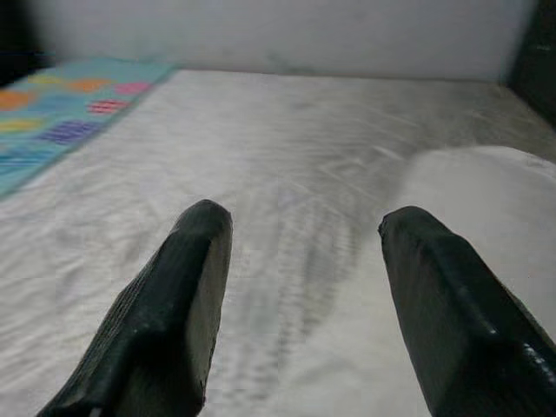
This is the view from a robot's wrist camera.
[INFO] pixel x=194, y=124-pixel x=168, y=197 closer to camera: pixel x=168, y=197
[INFO] line length pixel x=194, y=124 to pixel x=240, y=389 (cm): 78.8
[INFO] 3D distance between pixel x=168, y=197 and pixel x=421, y=179 (cm): 50.4
[INFO] pixel x=424, y=217 camera distance (cm): 9.1
